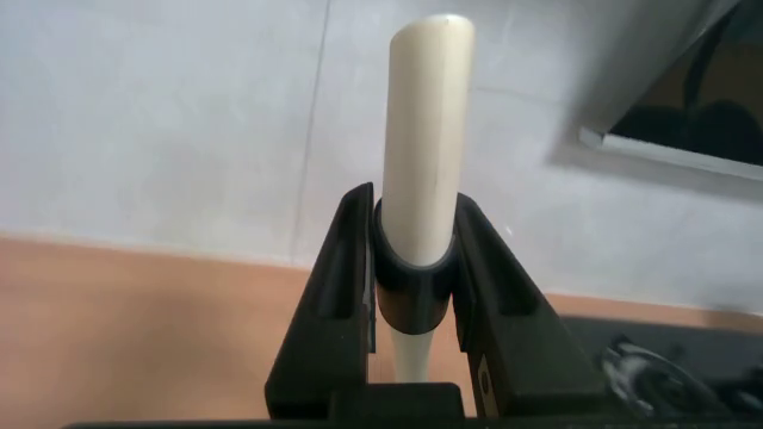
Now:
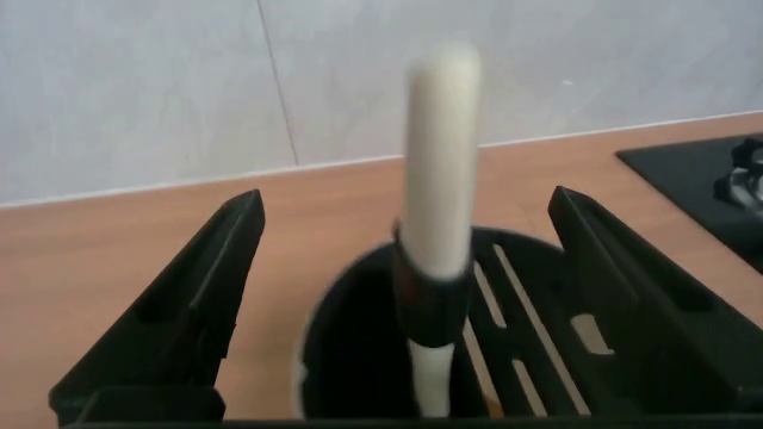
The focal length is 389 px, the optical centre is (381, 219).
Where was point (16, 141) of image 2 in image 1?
[34, 182]
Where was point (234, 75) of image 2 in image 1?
[256, 178]
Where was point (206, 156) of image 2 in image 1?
[207, 231]
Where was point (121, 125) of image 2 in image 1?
[140, 191]
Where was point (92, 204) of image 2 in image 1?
[93, 257]
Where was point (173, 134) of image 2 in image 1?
[185, 208]
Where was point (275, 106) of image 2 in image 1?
[282, 207]
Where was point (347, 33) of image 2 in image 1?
[358, 170]
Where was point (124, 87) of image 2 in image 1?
[157, 164]
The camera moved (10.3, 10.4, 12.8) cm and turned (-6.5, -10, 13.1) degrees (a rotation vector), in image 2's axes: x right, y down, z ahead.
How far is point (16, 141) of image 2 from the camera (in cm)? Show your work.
Same point in image 1: (34, 182)
Lens distortion: too large to triangulate
Depth ≈ 59.9 cm
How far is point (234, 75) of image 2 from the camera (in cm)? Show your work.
Same point in image 1: (256, 178)
Lens distortion: small
Corrected for the turn = (256, 178) rotated by (6.5, 10, -13.1) degrees = (315, 157)
Parallax in y = 157 - 75 = 82 px
Pixels from centre = 157 - 219 = -62 px
Depth = (focal length · move down - pixels from centre · move ahead) / parallax = (389 · 10.4 - (-62) · 12.8) / 82 = (4045.6 - (-793.6)) / 82 = 4839.2 / 82 = 59.0 cm
